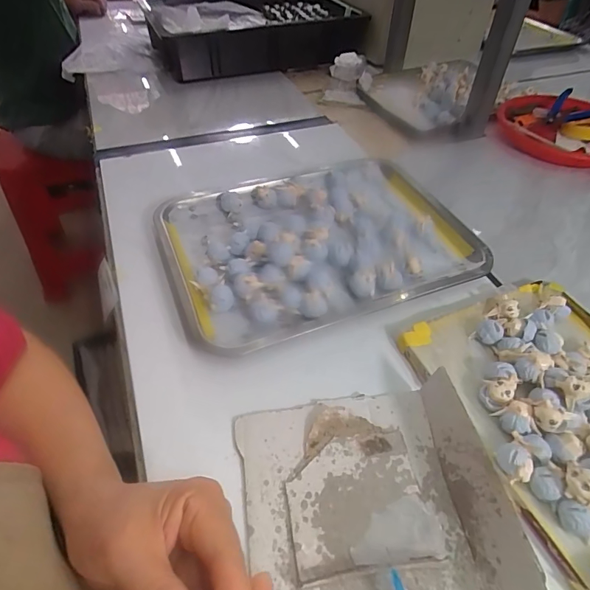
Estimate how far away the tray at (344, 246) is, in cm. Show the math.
Edge pixels: (182, 324), (473, 231)
True size ≈ 36.6 cm
Size in pixels = √((473 - 182)² + (324 - 231)²) = 305 px
Focal length ≈ 410 px
Depth = focal length × true size / size in pixels = 410 × 36.6 / 305 = 49.2 cm
